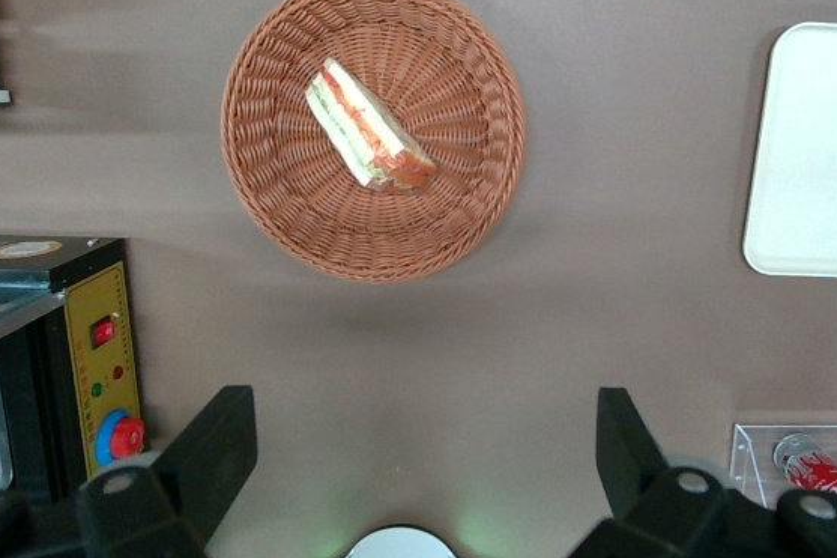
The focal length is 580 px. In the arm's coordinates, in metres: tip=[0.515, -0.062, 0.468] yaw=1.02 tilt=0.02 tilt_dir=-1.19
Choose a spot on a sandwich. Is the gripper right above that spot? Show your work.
Sandwich: pixel (368, 128)
Going straight down, the gripper lands at: (466, 180)
Error right in the image ≈ -0.082 m
Error up in the image ≈ 0.057 m
Image right, in the arm's axes = (cos(yaw), sin(yaw)) = (cos(1.02), sin(1.02)) = (0.523, 0.852)
Image up, in the arm's axes = (-sin(yaw), cos(yaw)) = (-0.852, 0.523)
Move = error right × image right + error up × image up = -0.082 × (0.523, 0.852) + 0.057 × (-0.852, 0.523) = (-0.091, -0.040) m
Target = tip + move = (0.515, -0.062) + (-0.091, -0.040) = (0.424, -0.102) m
Distance to move = √((-0.091)² + (-0.040)²) = 0.099 m
Lined up (within 0.02 m)? 0.099 ≥ 0.02, so no
